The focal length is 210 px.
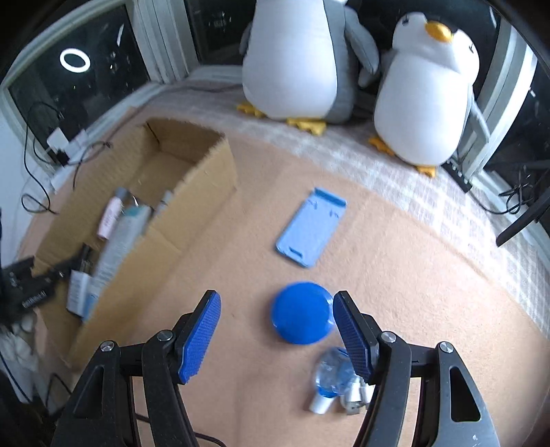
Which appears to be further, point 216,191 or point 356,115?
point 356,115

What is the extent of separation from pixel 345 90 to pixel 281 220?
189mm

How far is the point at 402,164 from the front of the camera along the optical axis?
232 millimetres

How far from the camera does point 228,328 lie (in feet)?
0.523

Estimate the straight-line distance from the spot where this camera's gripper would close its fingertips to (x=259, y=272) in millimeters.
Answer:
53

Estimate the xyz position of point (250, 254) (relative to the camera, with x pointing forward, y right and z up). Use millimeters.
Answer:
(187, -23, -14)

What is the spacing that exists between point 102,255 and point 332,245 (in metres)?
0.226

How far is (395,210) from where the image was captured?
0.199m

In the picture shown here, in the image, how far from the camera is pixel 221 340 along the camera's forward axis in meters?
0.155

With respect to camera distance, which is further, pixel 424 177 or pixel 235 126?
pixel 235 126

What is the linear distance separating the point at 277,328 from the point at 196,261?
0.315 feet

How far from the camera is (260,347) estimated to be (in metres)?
0.152

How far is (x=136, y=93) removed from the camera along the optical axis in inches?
15.18

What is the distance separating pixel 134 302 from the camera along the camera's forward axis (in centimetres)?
14.4

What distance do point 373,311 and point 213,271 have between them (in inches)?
5.64

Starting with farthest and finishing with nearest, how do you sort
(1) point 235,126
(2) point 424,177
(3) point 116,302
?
1. (1) point 235,126
2. (2) point 424,177
3. (3) point 116,302

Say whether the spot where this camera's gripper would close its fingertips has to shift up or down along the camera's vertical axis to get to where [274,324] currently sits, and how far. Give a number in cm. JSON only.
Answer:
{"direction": "down", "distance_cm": 2.7}

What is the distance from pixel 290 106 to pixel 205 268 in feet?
0.727

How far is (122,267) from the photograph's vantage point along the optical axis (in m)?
0.119

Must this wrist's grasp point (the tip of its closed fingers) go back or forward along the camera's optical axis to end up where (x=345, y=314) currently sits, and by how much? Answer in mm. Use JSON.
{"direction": "back", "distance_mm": 36}

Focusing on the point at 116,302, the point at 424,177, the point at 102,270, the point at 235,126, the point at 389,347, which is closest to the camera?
the point at 389,347

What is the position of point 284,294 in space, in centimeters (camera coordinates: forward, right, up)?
(15.7, 0.6, -4.2)

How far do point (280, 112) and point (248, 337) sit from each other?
272 millimetres

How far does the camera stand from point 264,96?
0.789 feet

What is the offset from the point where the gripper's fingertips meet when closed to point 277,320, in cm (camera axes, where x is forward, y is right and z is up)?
(2.0, 0.0, -2.4)

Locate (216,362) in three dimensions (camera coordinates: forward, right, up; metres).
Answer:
(0.147, -0.049, -0.101)

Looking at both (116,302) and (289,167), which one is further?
(289,167)
